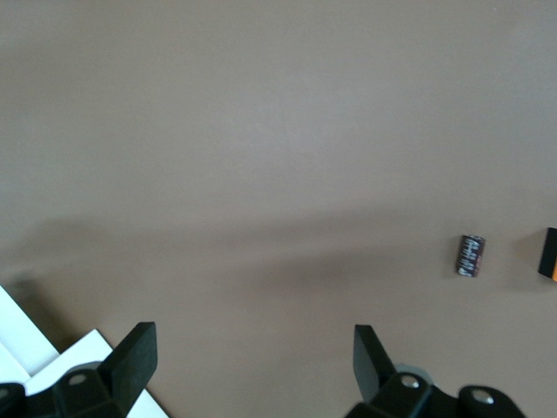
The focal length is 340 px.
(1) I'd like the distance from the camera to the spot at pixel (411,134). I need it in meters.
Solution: 0.514 m
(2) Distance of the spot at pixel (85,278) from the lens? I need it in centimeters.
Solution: 57.0 cm
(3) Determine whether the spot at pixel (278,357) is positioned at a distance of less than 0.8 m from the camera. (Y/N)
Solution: Y
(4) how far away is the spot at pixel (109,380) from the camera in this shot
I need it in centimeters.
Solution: 11.3 cm
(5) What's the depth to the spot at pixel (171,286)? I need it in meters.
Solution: 0.565 m
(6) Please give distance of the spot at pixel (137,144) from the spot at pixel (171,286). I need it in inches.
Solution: 9.5 in
